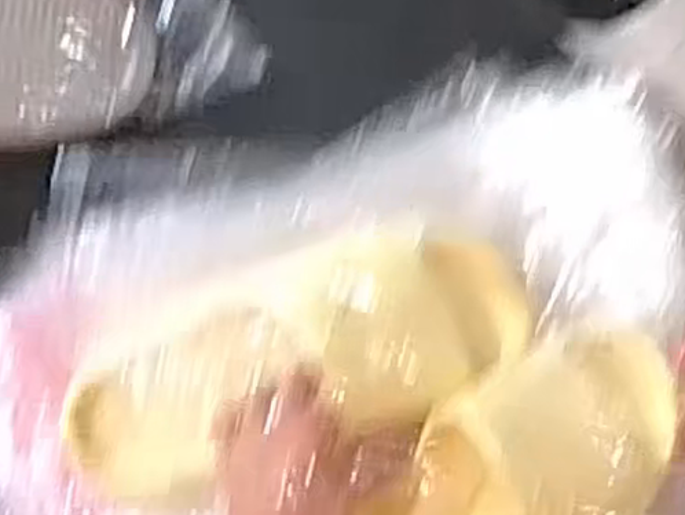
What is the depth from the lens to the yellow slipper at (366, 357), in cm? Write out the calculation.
Edge pixels: (66, 458), (526, 280)
True size parallel to the image plane ≈ 27.3 cm
Size in the image = √((526 − 66)² + (458 − 280)²) = 493 px
Focal length ≈ 1010 px
Depth = focal length × true size / size in the image = 1010 × 27.3 / 493 = 55.9 cm
